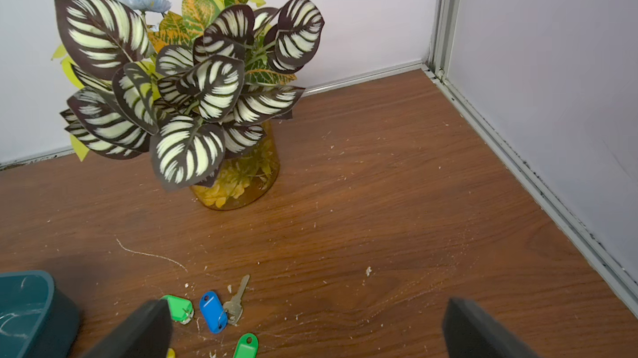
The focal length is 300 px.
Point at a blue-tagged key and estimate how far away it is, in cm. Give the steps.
Position in the image: (215, 315)
Endpoints: (204, 294), (222, 329)
Apparent size = sqrt((222 - 204)^2 + (329 - 294)^2) = 39 px
Actual size ≈ 4.6 cm
Depth = focal length * actual size / apparent size = 300 * 4.6 / 39 = 35.4 cm
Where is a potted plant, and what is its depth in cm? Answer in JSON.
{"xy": [185, 88], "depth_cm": 23.9}
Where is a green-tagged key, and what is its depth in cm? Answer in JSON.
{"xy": [247, 344], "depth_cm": 31.6}
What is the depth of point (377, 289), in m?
0.332
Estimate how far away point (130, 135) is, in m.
0.229
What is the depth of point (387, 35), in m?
0.598
